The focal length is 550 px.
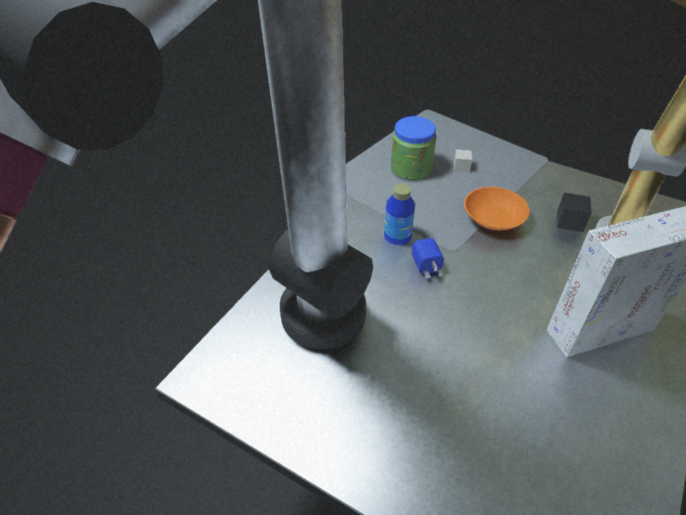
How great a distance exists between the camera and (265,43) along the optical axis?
0.54 meters

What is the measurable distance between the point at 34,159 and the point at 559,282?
803 mm

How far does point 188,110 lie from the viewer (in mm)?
2516

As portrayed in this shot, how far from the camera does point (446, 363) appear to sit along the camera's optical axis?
81.5cm

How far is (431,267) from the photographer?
933 mm

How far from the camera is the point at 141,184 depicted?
6.963 ft

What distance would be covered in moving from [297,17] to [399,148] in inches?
23.88

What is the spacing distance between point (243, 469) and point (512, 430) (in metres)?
0.81

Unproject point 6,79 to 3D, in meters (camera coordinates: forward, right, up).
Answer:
(0.364, -0.224, 0.118)

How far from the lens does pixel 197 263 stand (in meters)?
1.82

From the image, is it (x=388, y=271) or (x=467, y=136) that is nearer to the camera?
(x=388, y=271)

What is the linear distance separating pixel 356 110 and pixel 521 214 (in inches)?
63.88

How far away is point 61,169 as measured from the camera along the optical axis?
2.19 m

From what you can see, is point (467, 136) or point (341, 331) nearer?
point (341, 331)

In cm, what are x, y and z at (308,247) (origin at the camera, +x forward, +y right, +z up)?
(71.7, -4.6, 1.3)

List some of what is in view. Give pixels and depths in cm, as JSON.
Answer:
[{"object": "plug", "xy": [427, 257], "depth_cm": 91.6}, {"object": "cube", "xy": [462, 160], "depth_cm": 112.9}, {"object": "box", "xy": [622, 282], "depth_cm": 71.8}, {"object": "bowl", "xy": [496, 208], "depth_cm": 105.9}]

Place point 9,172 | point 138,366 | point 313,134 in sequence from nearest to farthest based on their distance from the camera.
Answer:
point 9,172 → point 313,134 → point 138,366

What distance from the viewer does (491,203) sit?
1.07m
